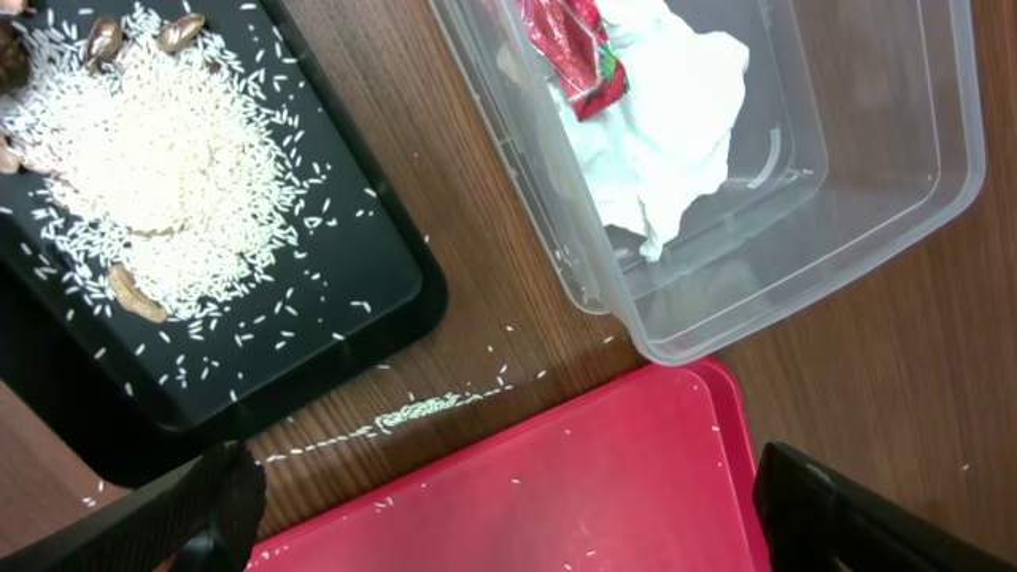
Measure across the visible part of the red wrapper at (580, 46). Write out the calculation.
Actual span ≈ 2.9 cm
Edge pixels: (548, 61), (606, 34)
Span in the image = √((606 − 548)² + (61 − 34)²) = 64 px
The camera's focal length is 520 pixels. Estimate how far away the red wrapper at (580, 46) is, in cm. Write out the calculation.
Distance = focal length × actual span ÷ span in the image = 520 × 2.9 ÷ 64 = 23.6 cm
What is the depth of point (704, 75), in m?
0.271
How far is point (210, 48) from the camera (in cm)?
24.4
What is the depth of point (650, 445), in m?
0.354
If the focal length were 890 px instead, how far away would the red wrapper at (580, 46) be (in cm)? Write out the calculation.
Distance = focal length × actual span ÷ span in the image = 890 × 2.9 ÷ 64 = 40.3 cm
